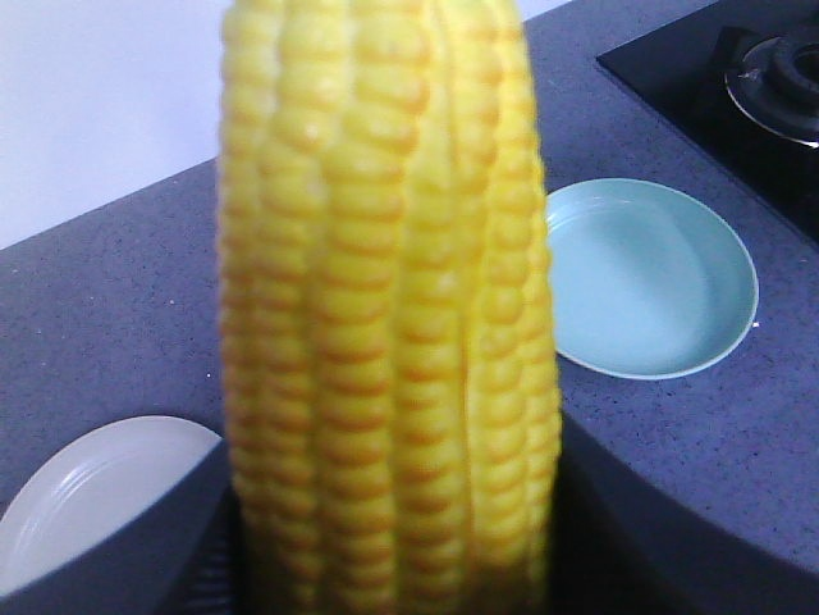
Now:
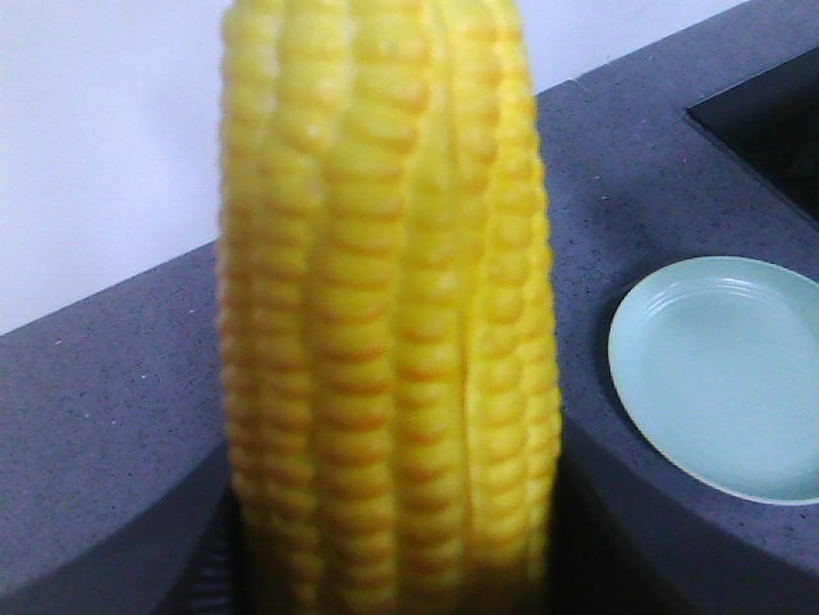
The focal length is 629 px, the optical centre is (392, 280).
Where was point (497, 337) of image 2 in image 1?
moved
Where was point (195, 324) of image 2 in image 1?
[140, 252]
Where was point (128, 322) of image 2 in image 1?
[79, 252]
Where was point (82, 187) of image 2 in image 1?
[32, 124]
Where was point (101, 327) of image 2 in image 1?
[54, 257]
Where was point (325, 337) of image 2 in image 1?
moved
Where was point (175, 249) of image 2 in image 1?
[125, 189]
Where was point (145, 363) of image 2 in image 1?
[94, 286]
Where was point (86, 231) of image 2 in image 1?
[39, 168]
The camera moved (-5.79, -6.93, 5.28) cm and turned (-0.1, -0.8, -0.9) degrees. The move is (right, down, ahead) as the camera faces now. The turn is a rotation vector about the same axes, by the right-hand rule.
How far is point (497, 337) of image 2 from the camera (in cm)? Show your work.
Match in image 1: it moved, so can't triangulate
Depth by eye ≈ 8.1 cm
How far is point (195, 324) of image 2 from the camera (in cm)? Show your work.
Match in image 1: (140, 252)
Lens distortion: small
Without the rotation = (140, 252) rotated by (0.1, 0.8, 0.9) degrees = (151, 247)
Disparity in y = 247 − 324 = -77 px
Pixels from centre = 247 − 280 = -33 px
Depth = (focal length × move down − pixels from centre × move ahead) ÷ disparity = (629 × (-6.93) − (-33) × 5.28) ÷ (-77) = (-4358.97 − (-174.24)) ÷ (-77) = -4184.73 ÷ (-77) = 54.3 cm
